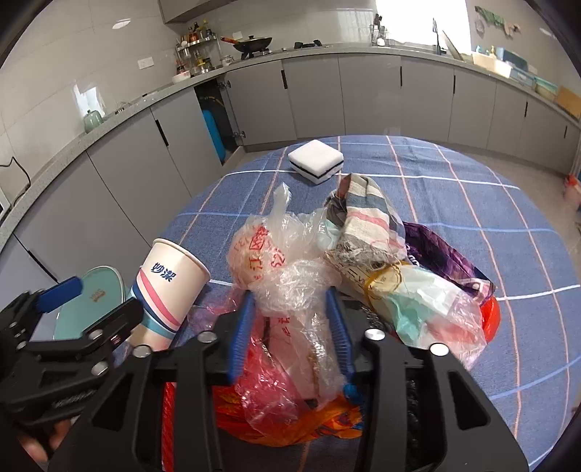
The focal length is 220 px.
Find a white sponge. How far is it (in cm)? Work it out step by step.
Location: (316, 163)
Edges: (296, 148), (336, 173)
Apparent size = √((336 − 296)² + (173 − 148)²) = 47 px
Actual size ≈ 6.5 cm
Depth = focal length × actual size / apparent size = 220 × 6.5 / 47 = 30.4 cm
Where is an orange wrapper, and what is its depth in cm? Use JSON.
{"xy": [309, 425], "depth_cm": 10.0}
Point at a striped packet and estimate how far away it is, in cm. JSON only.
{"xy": [366, 214], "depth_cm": 13.1}
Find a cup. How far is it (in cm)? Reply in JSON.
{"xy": [171, 287], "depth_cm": 14.8}
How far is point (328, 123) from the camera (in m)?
1.495
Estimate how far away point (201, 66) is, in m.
1.499
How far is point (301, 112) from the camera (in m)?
1.461
